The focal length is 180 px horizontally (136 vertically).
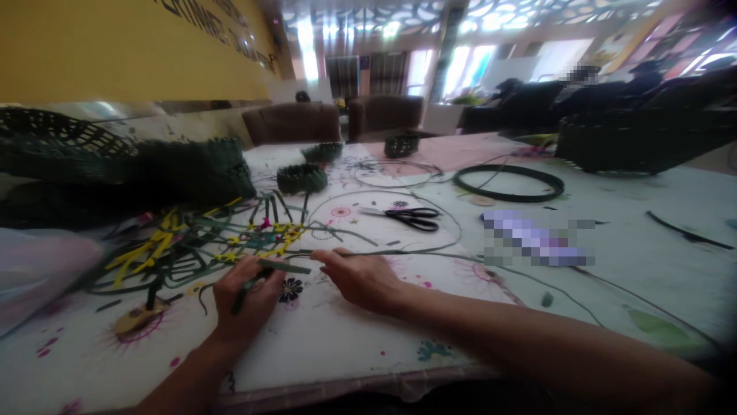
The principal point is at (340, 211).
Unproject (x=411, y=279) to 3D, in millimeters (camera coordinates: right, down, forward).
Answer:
(116, 148, 293)

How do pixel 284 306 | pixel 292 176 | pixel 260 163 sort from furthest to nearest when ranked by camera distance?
pixel 260 163 > pixel 292 176 > pixel 284 306

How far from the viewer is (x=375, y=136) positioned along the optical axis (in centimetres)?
150.0

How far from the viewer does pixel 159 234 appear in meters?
0.421

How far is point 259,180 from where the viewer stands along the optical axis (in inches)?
28.52

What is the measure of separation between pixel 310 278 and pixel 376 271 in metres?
0.152

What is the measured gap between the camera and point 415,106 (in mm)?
1476

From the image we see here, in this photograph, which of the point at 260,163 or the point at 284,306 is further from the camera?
the point at 260,163

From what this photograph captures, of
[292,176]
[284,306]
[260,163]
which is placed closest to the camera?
[284,306]

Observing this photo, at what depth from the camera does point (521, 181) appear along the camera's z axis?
0.562 m

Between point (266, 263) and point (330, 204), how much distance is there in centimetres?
34.5

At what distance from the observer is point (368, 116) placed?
4.721 ft

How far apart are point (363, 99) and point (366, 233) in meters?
1.571

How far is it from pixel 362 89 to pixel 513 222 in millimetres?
5606

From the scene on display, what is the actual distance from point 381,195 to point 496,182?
0.379 m

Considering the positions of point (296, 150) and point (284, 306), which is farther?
point (296, 150)

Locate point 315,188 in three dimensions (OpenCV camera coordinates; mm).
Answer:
(-79, -95, 560)

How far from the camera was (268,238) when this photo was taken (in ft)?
1.141

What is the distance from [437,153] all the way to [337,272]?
0.917 m

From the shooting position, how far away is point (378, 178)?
0.640 m

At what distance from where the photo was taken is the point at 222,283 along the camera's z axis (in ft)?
0.686

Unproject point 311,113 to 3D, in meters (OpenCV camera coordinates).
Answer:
(-0.219, -0.979, 1.351)

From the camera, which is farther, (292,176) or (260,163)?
(260,163)
